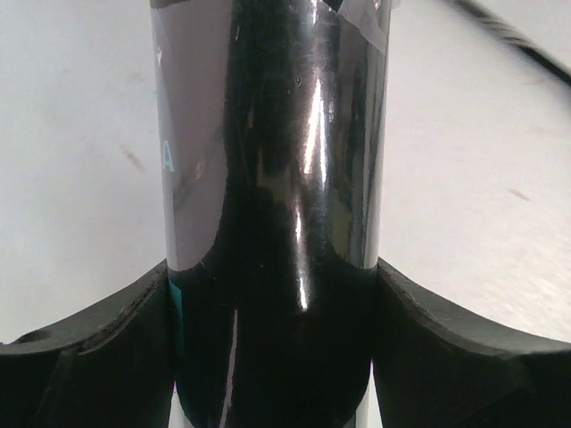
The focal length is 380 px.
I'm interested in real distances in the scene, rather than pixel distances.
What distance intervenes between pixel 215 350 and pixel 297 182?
0.049 metres

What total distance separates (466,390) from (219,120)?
0.074 m

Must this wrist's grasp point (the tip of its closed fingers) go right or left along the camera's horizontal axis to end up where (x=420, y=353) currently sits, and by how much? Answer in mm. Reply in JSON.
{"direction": "right", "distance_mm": 33}

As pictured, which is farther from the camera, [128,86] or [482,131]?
[128,86]

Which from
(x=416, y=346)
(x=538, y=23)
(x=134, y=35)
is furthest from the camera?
(x=134, y=35)

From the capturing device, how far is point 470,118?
23.1cm

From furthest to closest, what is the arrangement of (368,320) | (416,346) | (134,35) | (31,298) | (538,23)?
1. (31,298)
2. (134,35)
3. (538,23)
4. (368,320)
5. (416,346)

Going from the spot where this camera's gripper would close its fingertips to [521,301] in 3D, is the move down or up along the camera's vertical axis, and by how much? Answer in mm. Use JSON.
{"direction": "down", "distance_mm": 36}

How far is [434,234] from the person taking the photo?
0.240 metres

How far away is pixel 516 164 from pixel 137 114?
0.244 metres

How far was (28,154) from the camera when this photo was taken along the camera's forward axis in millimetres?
274

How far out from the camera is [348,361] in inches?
4.19

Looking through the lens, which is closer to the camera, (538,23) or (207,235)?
(207,235)

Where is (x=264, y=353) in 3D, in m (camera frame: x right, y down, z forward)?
(-0.005, 0.036, 0.098)

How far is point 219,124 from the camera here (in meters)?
0.091

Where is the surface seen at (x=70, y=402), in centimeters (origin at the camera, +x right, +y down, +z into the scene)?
(-3.5, 3.1, 6.2)

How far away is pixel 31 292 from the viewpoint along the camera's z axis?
0.283 m

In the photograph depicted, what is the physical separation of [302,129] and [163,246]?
0.201 metres

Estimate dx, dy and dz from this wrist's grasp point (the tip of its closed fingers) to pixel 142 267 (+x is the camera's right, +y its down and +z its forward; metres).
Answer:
(-0.098, 0.020, 0.120)

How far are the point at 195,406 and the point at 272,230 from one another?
56 mm

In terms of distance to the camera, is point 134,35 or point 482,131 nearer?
point 482,131

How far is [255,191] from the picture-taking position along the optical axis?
0.093 meters

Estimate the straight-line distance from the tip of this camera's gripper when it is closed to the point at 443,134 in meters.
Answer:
0.147

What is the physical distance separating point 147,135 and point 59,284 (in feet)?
0.429

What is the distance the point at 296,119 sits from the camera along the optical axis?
0.296 ft

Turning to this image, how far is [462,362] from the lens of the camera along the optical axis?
6.5 cm

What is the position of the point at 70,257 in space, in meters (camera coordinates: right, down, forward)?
(-0.157, 0.032, 0.276)
